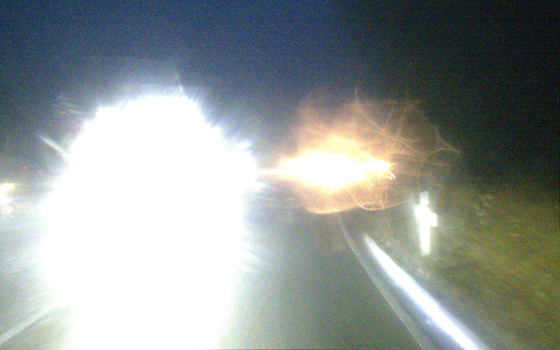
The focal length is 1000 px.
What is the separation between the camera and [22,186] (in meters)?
17.3

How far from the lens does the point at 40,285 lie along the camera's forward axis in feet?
39.2

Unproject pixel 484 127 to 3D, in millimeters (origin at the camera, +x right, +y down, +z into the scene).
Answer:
(4985, -1067, 24104)

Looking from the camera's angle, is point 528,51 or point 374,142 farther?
point 528,51

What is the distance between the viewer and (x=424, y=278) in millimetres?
13701

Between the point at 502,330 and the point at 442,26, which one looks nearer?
the point at 502,330

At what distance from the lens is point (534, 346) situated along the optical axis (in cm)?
773

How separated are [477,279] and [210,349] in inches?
165

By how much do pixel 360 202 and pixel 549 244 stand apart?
110 inches

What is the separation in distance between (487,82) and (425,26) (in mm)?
4331

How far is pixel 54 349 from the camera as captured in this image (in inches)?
313

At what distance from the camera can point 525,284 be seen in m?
10.6

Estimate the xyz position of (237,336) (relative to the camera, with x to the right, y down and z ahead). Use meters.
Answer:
(-0.35, 1.41, 8.57)

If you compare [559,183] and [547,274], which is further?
[559,183]

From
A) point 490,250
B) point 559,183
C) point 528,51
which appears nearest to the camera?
point 490,250

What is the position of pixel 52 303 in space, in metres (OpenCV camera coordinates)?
(-2.33, 1.36, 10.31)

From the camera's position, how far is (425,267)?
1357cm

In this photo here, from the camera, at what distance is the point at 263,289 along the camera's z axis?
1193 centimetres

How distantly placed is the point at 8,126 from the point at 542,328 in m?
11.6

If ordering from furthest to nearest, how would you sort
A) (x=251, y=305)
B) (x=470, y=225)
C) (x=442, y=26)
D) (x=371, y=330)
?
(x=442, y=26), (x=470, y=225), (x=251, y=305), (x=371, y=330)

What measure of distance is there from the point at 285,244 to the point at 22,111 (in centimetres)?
517

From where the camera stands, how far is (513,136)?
2340 centimetres

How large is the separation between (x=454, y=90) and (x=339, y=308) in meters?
16.4
